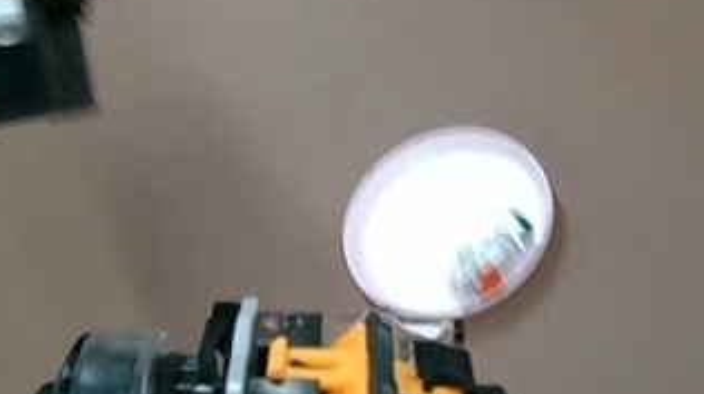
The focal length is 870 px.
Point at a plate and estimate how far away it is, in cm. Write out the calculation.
Position in the image: (451, 214)
Edge pixels: (344, 223), (551, 223)
Span in the image = 551 - 344 = 207 px
Real span: about 18.3 cm
Depth = focal length * real span / span in the image = 870 * 18.3 / 207 = 76.9 cm
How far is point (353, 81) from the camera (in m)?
0.92
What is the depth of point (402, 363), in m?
0.14
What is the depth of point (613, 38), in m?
0.81
